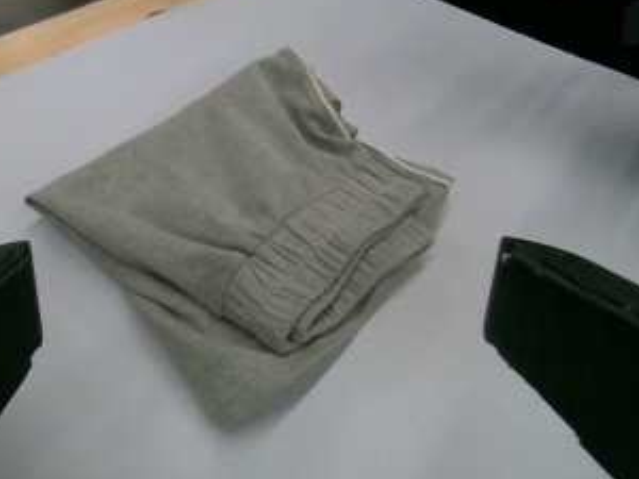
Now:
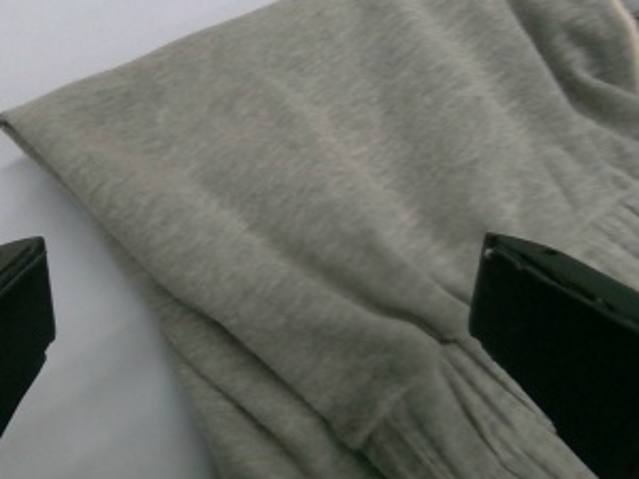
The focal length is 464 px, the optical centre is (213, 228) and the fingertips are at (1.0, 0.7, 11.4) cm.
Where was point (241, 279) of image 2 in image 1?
[152, 243]
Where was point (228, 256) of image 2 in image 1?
[146, 236]
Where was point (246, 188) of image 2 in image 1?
[154, 211]
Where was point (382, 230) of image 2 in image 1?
[218, 216]
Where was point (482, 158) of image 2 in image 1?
[262, 177]
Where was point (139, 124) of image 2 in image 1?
[97, 192]
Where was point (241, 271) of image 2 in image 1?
[152, 240]
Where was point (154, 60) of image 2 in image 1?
[100, 160]
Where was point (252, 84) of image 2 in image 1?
[153, 164]
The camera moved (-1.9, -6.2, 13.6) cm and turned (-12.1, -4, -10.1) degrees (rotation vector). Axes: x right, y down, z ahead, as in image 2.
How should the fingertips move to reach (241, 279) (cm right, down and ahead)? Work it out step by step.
In image 1: (152, 243)
Lens distortion: small
Without the rotation = (152, 243) rotated by (12.1, 4, 10.1) degrees = (191, 137)
Shift in y = 137 - 279 = -142 px
Pixels from centre = 137 - 228 = -91 px
Depth = (focal length × move down - pixels from centre × move ahead) / shift = (464 × (-6.2) - (-91) × 13.6) / (-142) = (-2876.8 - (-1237.6)) / (-142) = -1639.2 / (-142) = 11.5 cm
Right of the camera = (x - centre x) × depth / focal length = (241 - 213) × 11.5 / 464 = 0.7 cm
Down from the camera = (y - centre y) × depth / focal length = (279 - 228) × 11.5 / 464 = 1.3 cm
Offset = (right, down, depth) - fingertips = (0.7, 1.3, 11.5) - (1.0, 0.7, 11.4) = (-0.3, 0.6, 0.1) cm
Between the fingers? yes
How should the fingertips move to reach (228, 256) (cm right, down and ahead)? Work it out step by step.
In image 1: (146, 236)
Lens distortion: small
Without the rotation = (146, 236) rotated by (12.1, 4, 10.1) degrees = (186, 128)
Shift in y = 128 - 256 = -128 px
Pixels from centre = 128 - 228 = -100 px
Depth = (focal length × move down - pixels from centre × move ahead) / shift = (464 × (-6.2) - (-100) × 13.6) / (-128) = (-2876.8 - (-1360)) / (-128) = -1516.8 / (-128) = 11.8 cm
Right of the camera = (x - centre x) × depth / focal length = (228 - 213) × 11.8 / 464 = 0.4 cm
Down from the camera = (y - centre y) × depth / focal length = (256 - 228) × 11.8 / 464 = 0.7 cm
Offset = (right, down, depth) - fingertips = (0.4, 0.7, 11.8) - (1.0, 0.7, 11.4) = (-0.6, 0.0, 0.4) cm
Between the fingers? maybe
